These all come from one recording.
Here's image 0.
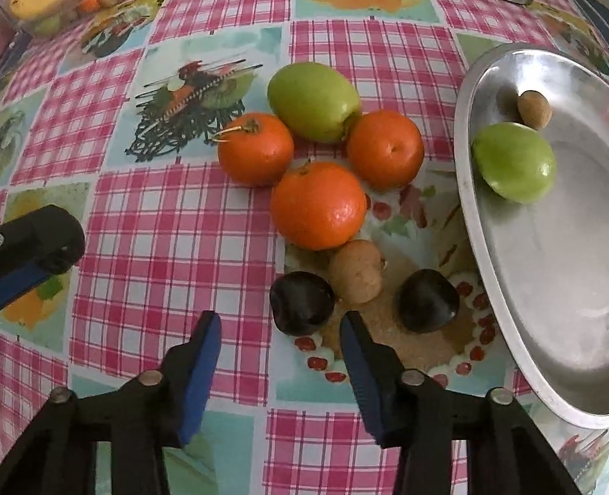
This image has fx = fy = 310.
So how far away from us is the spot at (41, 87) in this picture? 211 mm
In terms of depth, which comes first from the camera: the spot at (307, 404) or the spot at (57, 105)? the spot at (307, 404)
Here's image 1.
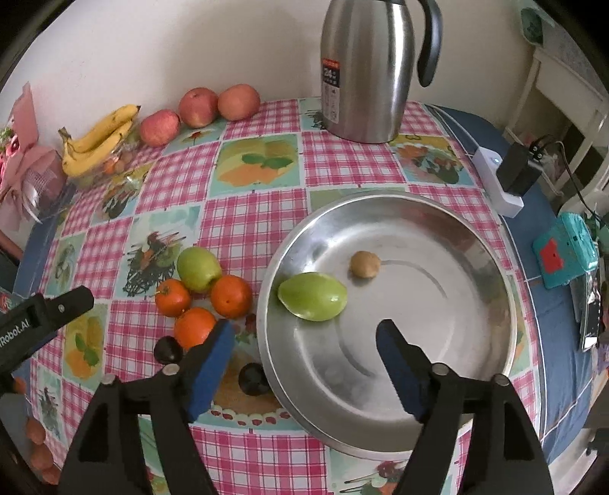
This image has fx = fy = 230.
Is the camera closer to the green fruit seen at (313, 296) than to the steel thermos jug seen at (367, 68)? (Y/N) Y
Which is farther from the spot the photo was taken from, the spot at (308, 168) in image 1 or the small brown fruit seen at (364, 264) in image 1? the spot at (308, 168) in image 1
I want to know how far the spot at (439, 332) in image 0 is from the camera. 133 mm
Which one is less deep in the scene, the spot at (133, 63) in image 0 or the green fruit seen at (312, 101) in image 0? the green fruit seen at (312, 101) in image 0
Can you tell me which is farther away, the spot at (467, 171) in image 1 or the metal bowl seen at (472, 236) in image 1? the spot at (467, 171) in image 1
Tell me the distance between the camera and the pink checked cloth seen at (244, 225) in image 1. 245 mm
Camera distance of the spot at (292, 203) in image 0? 122 mm
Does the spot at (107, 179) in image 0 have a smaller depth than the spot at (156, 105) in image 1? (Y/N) Y
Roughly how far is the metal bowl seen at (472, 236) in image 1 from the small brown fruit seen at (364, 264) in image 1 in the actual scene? 120 mm
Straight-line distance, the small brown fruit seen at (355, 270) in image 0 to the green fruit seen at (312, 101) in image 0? 78 mm
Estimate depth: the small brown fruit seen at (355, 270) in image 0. 122 mm
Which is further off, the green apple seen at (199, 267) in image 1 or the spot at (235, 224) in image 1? the spot at (235, 224) in image 1
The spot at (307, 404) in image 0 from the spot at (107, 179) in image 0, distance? 178 mm
